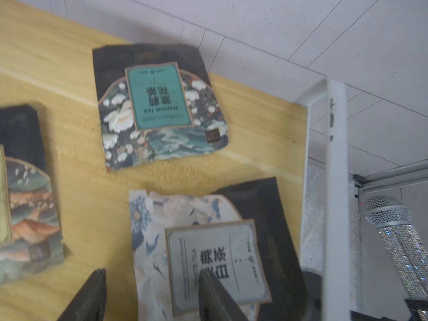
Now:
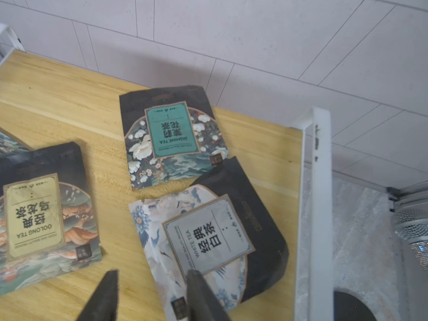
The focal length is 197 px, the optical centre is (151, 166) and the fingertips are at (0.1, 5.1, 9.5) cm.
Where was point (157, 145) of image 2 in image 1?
[140, 115]
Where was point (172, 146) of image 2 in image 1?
[159, 116]
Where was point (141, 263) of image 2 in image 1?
[117, 264]
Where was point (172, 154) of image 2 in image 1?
[159, 126]
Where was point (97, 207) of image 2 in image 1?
[59, 192]
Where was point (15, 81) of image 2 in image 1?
out of view
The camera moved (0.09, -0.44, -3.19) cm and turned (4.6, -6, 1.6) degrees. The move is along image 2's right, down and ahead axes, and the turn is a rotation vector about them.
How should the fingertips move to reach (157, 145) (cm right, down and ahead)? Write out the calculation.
Same point in image 1: (140, 115)
Lens distortion: small
Without the rotation = (140, 115) rotated by (-4.6, 6, -1.6) degrees = (159, 132)
Disparity in y = 132 - 145 = -13 px
Pixels from centre = 132 - 166 = -34 px
Depth = (focal length * move down - pixels from centre * move ahead) / disparity = (197 * (-0.44) - (-34) * (-3.19)) / (-13) = (-86.68 - 108.46) / (-13) = -195.14 / (-13) = 15.0 cm
Right of the camera = (x - centre x) * depth / focal length = (157 - 151) * 15.0 / 197 = 0.5 cm
Down from the camera = (y - centre y) * depth / focal length = (145 - 166) * 15.0 / 197 = -1.6 cm
From the fingertips = (right, down, depth) - fingertips = (0.5, -1.6, 15.0) - (0.1, 5.1, 9.5) = (0.4, -6.7, 5.5) cm
Between the fingers? no
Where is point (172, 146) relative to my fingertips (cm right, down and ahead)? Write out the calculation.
Same point in image 1: (159, 116)
Lens distortion: small, but non-square pixels can throw off triangulation
Depth ≈ 15.6 cm
Right of the camera = (x - centre x) * depth / focal length = (172 - 151) * 15.6 / 197 = 1.7 cm
Down from the camera = (y - centre y) * depth / focal length = (146 - 166) * 15.6 / 197 = -1.6 cm
From the fingertips = (right, down, depth) - fingertips = (1.7, -1.6, 15.6) - (0.1, 5.1, 9.5) = (1.6, -6.7, 6.1) cm
Between the fingers? no
